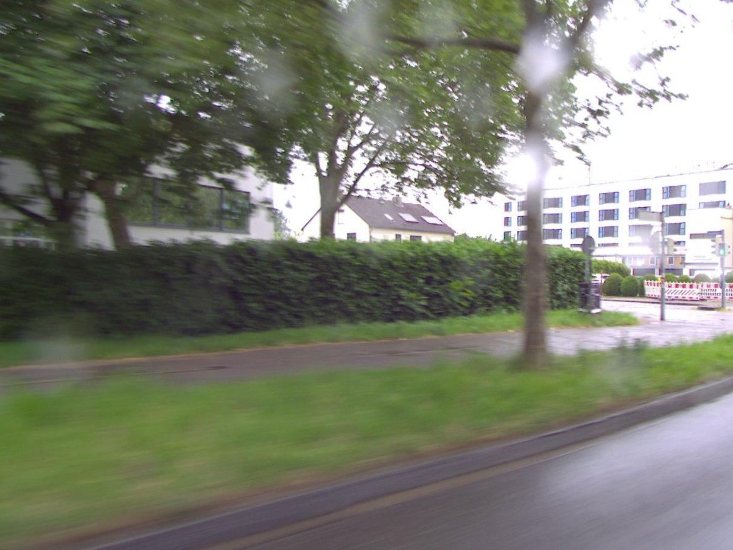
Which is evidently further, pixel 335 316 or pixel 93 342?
pixel 335 316

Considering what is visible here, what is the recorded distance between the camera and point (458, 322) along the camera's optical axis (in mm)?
15501

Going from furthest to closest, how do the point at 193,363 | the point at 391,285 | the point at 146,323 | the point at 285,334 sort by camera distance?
the point at 391,285 → the point at 146,323 → the point at 285,334 → the point at 193,363

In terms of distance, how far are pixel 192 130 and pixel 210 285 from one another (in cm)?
420

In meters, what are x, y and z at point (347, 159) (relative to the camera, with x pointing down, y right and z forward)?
(-5.83, -0.93, 32.07)

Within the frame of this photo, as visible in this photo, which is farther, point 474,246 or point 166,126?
point 474,246

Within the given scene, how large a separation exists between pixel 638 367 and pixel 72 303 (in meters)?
11.2

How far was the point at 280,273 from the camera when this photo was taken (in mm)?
15481

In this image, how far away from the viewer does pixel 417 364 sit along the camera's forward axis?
28.5 ft

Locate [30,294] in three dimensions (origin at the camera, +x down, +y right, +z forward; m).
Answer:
(0.38, -6.70, 13.04)

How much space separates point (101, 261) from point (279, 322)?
4.25 metres

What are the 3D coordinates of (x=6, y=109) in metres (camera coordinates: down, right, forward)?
(-2.72, -6.10, 11.11)

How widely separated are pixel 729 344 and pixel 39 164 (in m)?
15.0

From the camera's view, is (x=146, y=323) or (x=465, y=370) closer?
(x=465, y=370)

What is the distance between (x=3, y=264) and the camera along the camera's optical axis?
1286 centimetres

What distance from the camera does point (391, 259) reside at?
1723cm

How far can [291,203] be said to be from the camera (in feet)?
48.1

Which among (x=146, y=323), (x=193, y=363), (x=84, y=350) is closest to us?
(x=193, y=363)

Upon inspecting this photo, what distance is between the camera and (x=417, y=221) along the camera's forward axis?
7263 cm

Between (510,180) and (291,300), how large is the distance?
36.8ft

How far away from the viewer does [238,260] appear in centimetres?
1518

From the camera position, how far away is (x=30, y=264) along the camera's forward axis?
13133 mm

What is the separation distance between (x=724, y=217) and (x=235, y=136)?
49229 millimetres
